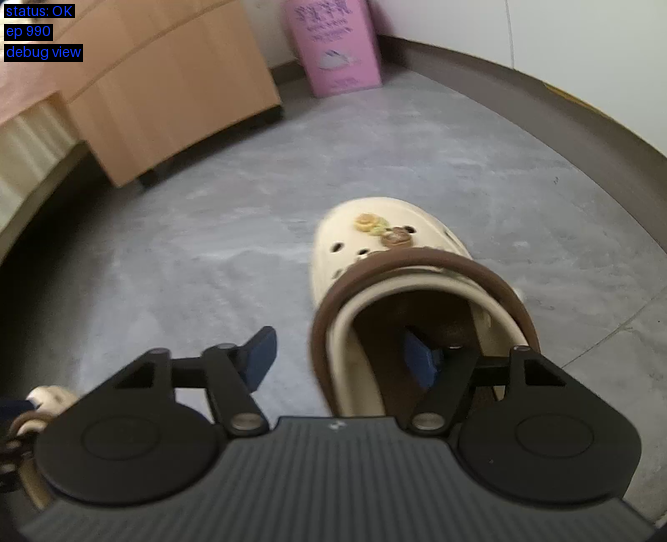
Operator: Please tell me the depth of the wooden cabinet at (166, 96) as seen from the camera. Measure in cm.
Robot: 45.0
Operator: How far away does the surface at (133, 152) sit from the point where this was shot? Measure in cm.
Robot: 49.7
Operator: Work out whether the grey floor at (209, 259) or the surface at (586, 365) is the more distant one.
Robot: grey floor at (209, 259)
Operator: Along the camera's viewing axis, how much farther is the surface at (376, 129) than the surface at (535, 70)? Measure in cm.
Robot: 18.0
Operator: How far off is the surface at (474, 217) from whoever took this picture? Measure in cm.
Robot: 27.2
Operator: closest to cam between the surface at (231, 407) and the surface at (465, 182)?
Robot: surface at (231, 407)
